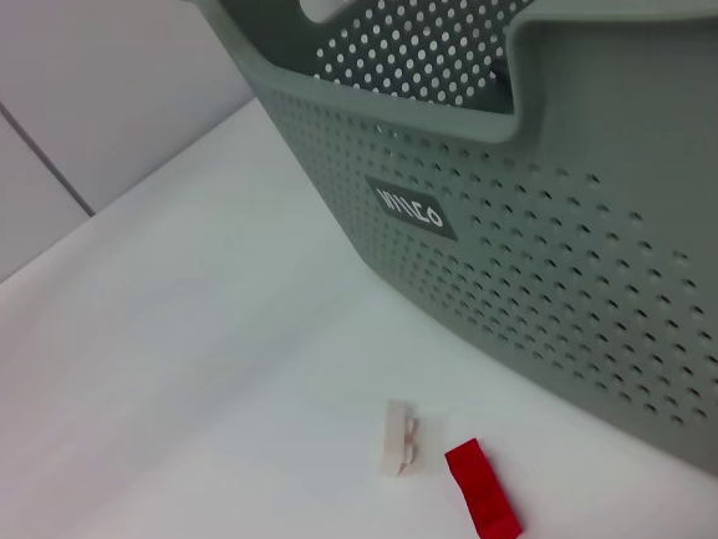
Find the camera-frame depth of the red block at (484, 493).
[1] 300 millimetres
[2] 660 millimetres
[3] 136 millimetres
1
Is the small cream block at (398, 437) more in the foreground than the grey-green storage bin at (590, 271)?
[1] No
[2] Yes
1
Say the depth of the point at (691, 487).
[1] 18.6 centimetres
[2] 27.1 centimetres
2
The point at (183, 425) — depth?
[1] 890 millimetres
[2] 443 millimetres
2
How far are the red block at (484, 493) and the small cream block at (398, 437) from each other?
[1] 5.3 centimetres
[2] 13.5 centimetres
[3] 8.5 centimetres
1
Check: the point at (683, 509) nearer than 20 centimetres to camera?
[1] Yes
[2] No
2
